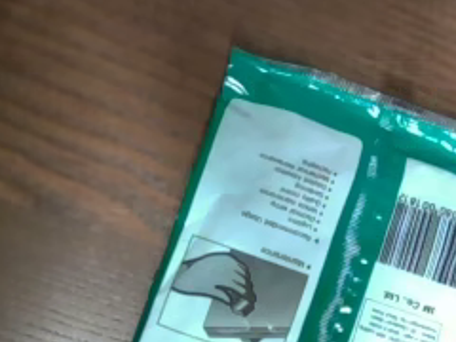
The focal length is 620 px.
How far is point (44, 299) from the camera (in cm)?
25.6
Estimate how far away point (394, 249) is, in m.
0.257
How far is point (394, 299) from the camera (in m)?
0.256
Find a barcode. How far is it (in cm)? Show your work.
Location: (430, 236)
Opposite edges: (417, 275), (439, 208)
Apparent span = √((439 − 417)² + (275 − 208)²) = 71 px
True span ≈ 3.0 cm
Depth = focal length × true span / apparent span = 620 × 3.0 / 71 = 26.2 cm
